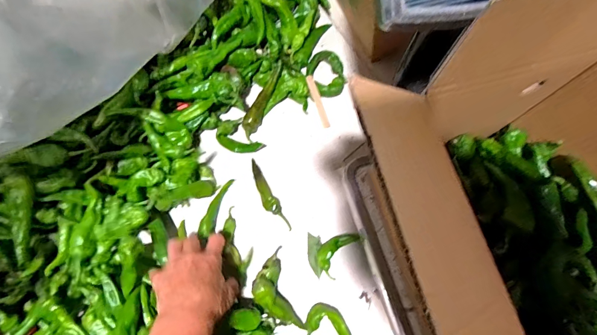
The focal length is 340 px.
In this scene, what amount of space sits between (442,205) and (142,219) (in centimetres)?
37.2

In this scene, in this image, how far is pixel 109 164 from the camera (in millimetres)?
475

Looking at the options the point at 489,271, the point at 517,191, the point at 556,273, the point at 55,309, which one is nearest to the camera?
the point at 489,271

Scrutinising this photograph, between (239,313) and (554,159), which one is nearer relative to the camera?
(554,159)

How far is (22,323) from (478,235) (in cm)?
55.2

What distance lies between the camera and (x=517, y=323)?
0.716 ft

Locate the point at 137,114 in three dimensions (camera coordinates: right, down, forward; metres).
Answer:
(-0.228, -0.075, 0.483)

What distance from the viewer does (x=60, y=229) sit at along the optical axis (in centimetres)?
43.7

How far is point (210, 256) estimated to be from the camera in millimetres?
424

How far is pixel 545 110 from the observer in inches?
14.47

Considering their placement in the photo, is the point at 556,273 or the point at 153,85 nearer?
the point at 556,273

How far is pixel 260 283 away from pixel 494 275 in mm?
301

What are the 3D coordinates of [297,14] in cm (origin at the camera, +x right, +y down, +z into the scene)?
(-0.2, -27.2, 60.5)

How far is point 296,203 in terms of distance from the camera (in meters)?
0.54

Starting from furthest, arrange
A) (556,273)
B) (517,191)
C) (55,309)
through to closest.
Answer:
(55,309) > (517,191) > (556,273)

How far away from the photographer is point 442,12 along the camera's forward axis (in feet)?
0.91

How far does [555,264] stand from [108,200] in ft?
1.72

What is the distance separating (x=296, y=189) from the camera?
1.792 feet

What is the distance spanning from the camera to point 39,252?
43.9 cm

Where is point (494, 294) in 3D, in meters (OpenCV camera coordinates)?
(0.129, 0.084, 0.225)

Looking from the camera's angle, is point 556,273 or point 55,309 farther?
point 55,309

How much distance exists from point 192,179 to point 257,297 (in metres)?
0.20

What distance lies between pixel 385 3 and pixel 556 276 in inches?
11.57
